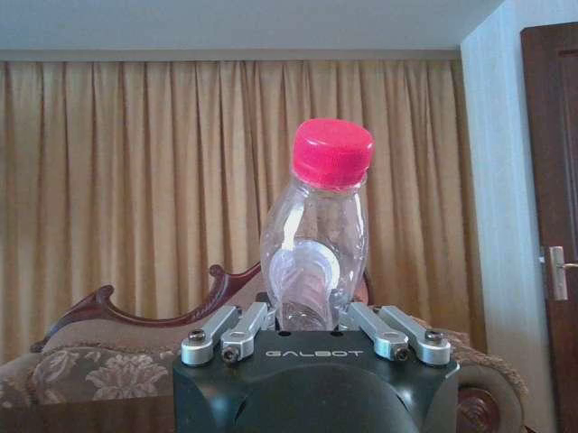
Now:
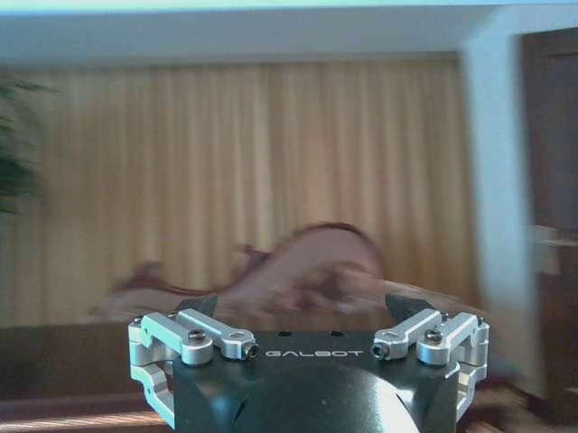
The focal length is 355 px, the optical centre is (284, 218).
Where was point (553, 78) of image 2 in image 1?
[568, 78]
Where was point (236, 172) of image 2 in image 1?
[208, 183]
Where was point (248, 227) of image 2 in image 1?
[222, 245]
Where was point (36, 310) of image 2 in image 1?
out of view
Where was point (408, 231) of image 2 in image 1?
[401, 248]
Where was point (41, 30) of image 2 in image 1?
out of view
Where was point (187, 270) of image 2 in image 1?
[151, 294]
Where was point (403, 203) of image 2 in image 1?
[395, 217]
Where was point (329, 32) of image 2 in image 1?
[312, 25]
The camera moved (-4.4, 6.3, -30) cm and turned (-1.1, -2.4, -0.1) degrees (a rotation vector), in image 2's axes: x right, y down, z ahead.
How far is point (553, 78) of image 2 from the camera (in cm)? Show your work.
Same point in image 1: (568, 78)
Lens distortion: small
Corrected for the turn = (568, 78) rotated by (1.1, 2.4, 0.1) degrees = (596, 65)
Shift in x = 596 - 553 = 43 px
Pixels from centre = 596 - 284 = 312 px
Depth = (focal length * move right - pixels from centre * move ahead) / shift = (355 * (-4.4) - 312 * (-30)) / 43 = (-1562 - (-9360)) / 43 = 7798 / 43 = 181.3 cm
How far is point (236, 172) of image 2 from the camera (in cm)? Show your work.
Same point in image 1: (208, 183)
Lens distortion: small
Corrected for the turn = (208, 183) rotated by (1.1, 2.4, 0.1) degrees = (223, 176)
Shift in x = 223 - 236 = -13 px
Pixels from centre = 223 - 284 = -61 px
Depth = (focal length * move right - pixels from centre * move ahead) / shift = (355 * (-4.4) - (-61) * (-30)) / (-13) = (-1562 - 1830) / (-13) = -3392 / (-13) = 260.9 cm
